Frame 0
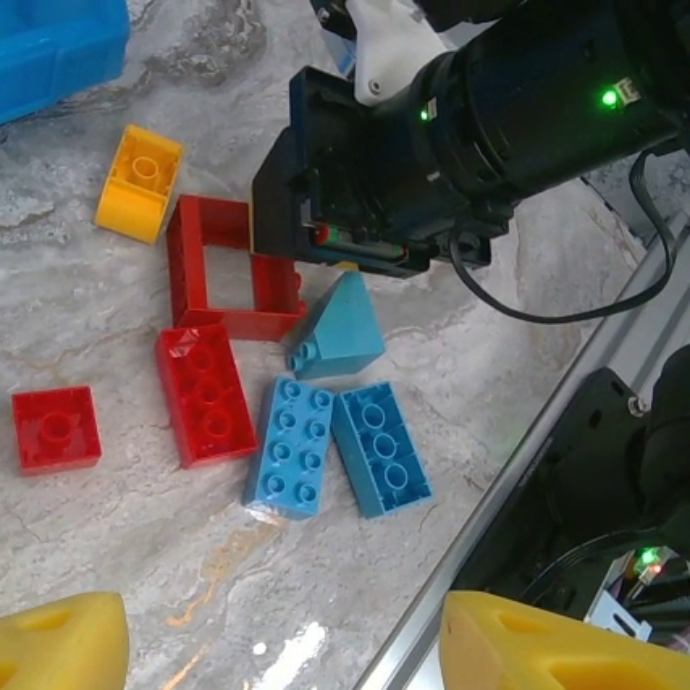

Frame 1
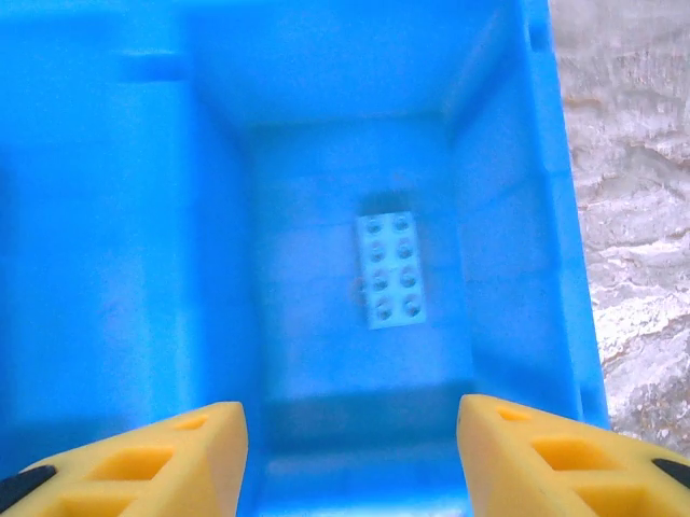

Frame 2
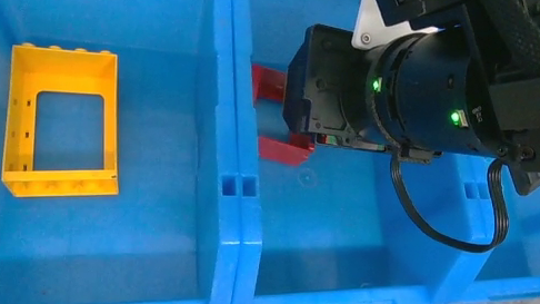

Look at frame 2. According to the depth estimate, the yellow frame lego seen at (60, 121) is 12.3 inches from the camera.
